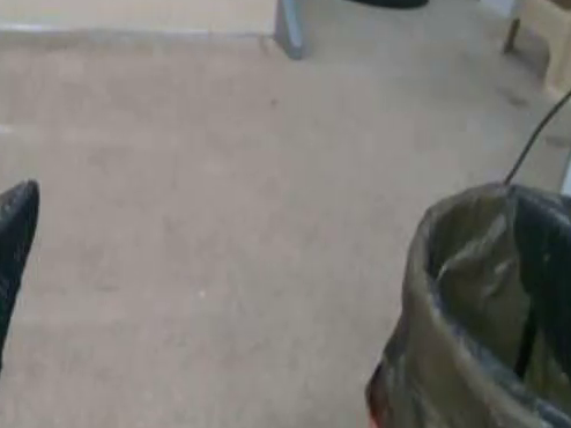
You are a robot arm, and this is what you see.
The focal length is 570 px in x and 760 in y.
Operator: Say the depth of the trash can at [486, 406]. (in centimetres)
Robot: 32.7cm.
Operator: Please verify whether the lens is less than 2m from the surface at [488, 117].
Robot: Yes.
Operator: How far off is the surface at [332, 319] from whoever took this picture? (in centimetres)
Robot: 74.5cm.
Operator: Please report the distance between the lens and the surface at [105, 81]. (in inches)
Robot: 44.1in.
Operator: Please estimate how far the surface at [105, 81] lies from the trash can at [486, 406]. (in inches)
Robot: 38.1in.
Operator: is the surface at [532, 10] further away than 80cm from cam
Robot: Yes.
